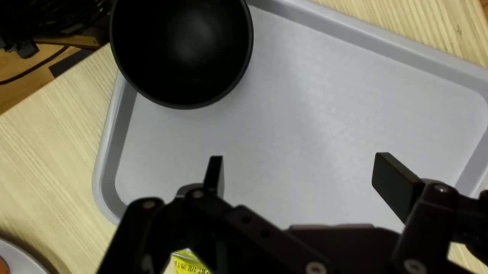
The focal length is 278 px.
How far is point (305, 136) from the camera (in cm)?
31.5
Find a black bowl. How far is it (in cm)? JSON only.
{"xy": [183, 54], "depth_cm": 28.6}
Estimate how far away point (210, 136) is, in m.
0.318
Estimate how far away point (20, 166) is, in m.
0.335
